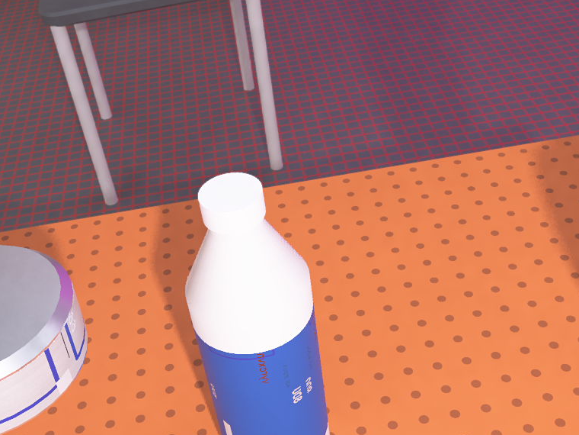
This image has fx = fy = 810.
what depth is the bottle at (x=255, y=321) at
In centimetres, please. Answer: 38.6
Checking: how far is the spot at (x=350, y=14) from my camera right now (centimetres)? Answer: 243.2
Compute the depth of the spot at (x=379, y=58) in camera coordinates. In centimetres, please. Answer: 220.5
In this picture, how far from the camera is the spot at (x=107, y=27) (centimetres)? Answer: 255.0
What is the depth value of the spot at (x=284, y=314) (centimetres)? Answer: 39.0
